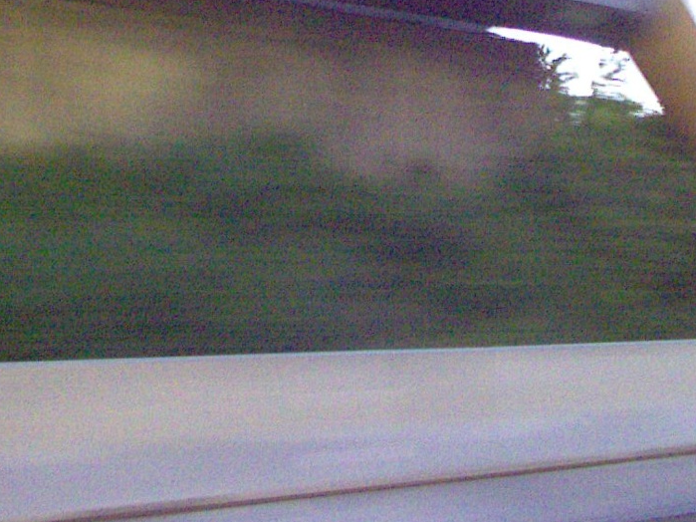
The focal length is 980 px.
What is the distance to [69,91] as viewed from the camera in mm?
11609

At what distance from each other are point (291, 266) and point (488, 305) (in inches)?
90.7

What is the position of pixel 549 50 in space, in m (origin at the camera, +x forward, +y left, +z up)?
(14.60, -3.04, 3.06)

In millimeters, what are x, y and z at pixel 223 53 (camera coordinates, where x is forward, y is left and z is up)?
(12406, 1527, 2491)

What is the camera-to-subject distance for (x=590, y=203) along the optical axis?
1219 centimetres

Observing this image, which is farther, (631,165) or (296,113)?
(631,165)

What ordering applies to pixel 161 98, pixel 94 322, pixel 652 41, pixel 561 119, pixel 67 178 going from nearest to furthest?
pixel 94 322
pixel 67 178
pixel 161 98
pixel 652 41
pixel 561 119

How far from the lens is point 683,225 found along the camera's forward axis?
38.9 feet

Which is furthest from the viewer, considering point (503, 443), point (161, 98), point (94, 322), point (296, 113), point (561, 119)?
point (561, 119)

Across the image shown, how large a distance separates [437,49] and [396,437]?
846 cm

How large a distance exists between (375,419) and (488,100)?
859 centimetres

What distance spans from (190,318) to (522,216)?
4.42 m

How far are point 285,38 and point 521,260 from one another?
4.65m

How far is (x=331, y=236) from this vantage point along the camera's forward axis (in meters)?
10.1

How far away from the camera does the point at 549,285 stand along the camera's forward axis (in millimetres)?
10751

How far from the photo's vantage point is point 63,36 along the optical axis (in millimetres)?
11554

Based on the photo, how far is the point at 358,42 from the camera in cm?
1322

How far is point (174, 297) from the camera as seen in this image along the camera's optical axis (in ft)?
27.6

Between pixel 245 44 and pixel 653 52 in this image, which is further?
pixel 653 52

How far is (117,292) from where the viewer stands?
8.39 m

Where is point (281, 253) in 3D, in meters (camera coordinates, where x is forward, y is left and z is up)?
(9.60, 0.63, 0.07)

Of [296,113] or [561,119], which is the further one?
[561,119]

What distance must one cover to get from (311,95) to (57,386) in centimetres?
802
